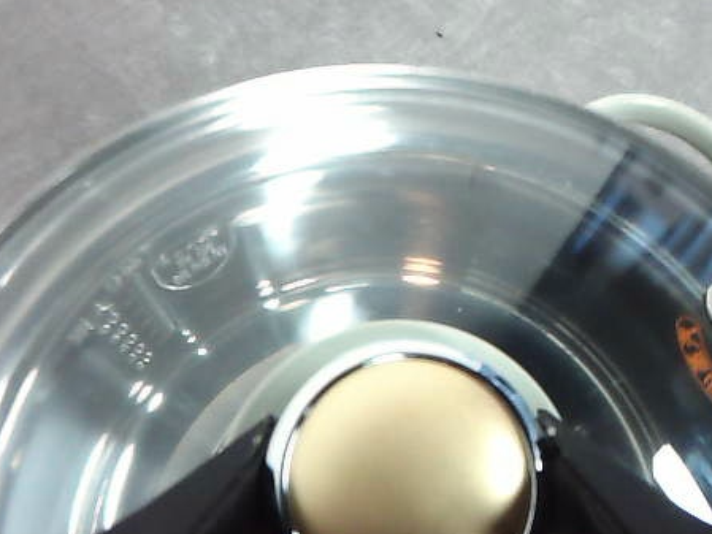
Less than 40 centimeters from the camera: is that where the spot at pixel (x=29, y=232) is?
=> Yes
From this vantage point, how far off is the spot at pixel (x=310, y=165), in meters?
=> The camera is 0.214 meters from the spot at pixel (x=310, y=165).
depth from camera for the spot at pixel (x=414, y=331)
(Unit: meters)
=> 0.119 meters.
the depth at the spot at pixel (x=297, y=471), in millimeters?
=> That's 104 millimeters.
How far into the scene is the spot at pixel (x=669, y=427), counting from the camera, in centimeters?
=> 20.3 centimeters.
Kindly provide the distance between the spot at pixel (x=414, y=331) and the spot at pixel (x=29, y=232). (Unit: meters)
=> I'd say 0.127 meters.
